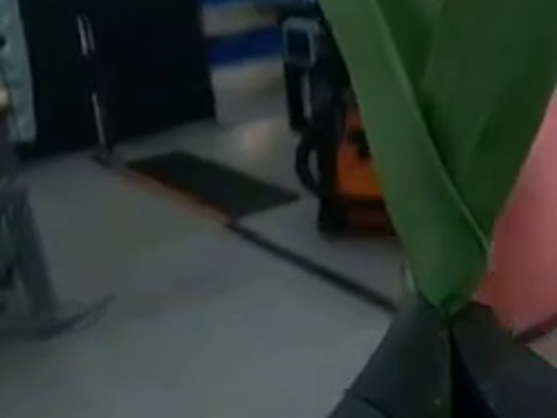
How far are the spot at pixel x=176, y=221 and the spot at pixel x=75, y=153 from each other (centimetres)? About 138 centimetres.
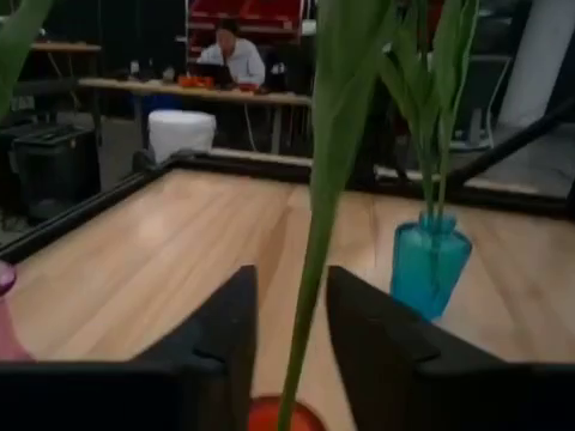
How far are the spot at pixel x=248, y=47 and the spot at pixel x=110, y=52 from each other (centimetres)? About 135 centimetres.
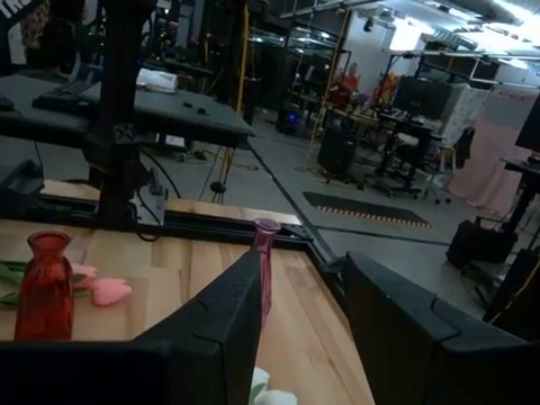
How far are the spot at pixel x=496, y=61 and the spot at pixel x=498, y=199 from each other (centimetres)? About 193 centimetres.
